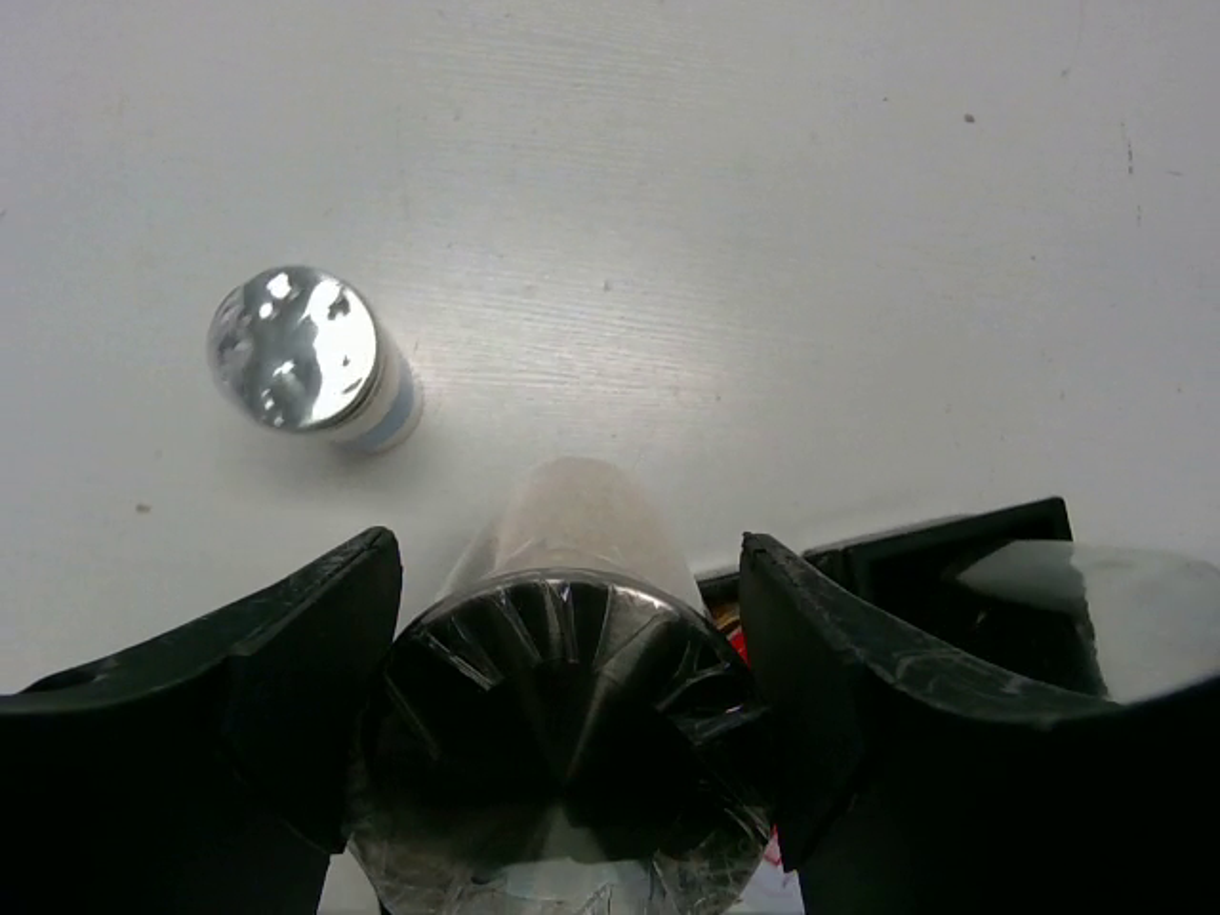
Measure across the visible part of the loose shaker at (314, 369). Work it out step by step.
Actual size ~ 5.6 cm
Edges: (298, 434), (338, 279)
Size in the image = sqrt((338 - 298)**2 + (434 - 279)**2) = 160 px
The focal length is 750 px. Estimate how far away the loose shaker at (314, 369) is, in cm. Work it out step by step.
Depth = focal length * actual size / size in the image = 750 * 5.6 / 160 = 26.2 cm
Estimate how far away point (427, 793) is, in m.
0.108
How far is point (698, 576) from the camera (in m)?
0.425
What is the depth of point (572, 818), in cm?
10.6
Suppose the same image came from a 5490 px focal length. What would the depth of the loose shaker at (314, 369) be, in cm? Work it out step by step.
Depth = focal length * actual size / size in the image = 5490 * 5.6 / 160 = 192.1 cm
